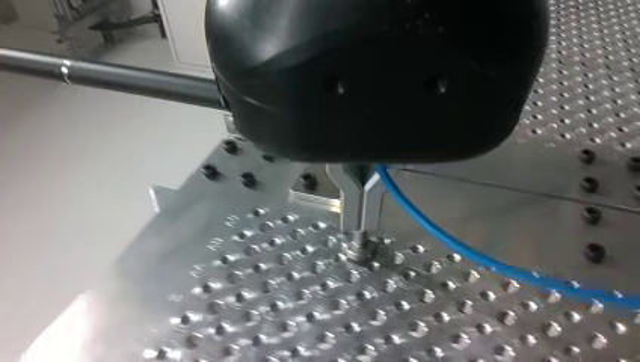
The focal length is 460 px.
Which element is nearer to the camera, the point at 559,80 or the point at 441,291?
the point at 441,291

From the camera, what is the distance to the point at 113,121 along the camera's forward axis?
1643 millimetres

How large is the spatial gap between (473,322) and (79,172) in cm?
148.1

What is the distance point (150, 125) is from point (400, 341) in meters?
1.568

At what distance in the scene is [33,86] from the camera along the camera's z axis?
1847 mm

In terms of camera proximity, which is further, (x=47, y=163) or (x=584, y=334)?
(x=47, y=163)

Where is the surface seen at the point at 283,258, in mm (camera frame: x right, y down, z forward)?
(-23, 38, 260)

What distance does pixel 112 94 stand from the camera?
1.777 metres

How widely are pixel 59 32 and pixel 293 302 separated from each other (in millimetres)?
2006

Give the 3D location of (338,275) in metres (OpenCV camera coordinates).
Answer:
(0.008, 0.046, 0.247)

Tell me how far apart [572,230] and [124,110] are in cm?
170.1

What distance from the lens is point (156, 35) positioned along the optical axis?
211.5cm

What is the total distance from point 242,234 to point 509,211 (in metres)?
0.162

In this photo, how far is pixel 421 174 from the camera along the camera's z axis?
1.012 feet

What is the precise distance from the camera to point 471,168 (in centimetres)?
31.1

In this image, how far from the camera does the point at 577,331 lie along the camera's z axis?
218 mm

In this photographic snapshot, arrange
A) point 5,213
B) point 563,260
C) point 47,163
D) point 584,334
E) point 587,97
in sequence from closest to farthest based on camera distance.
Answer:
point 584,334 → point 563,260 → point 587,97 → point 5,213 → point 47,163

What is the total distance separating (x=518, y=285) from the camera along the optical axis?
0.782 ft

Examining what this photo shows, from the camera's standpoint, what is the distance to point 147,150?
1515mm

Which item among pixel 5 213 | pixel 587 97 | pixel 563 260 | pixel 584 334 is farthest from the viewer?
pixel 5 213

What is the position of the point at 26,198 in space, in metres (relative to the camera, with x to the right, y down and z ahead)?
(-0.878, 0.022, 1.360)

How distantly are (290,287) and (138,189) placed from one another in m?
1.260

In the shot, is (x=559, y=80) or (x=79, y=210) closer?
(x=559, y=80)
